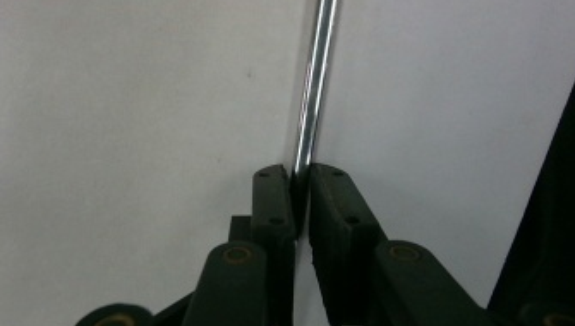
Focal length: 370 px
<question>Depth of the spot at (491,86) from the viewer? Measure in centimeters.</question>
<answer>About 11.0 centimeters from the camera.</answer>
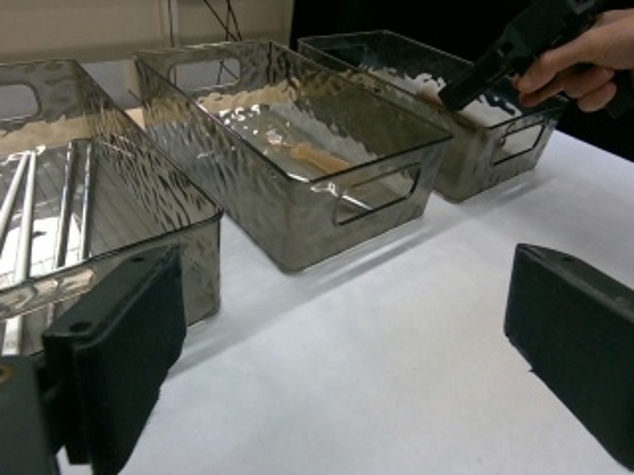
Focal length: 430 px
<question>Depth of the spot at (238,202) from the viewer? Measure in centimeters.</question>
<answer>About 31.8 centimeters from the camera.</answer>
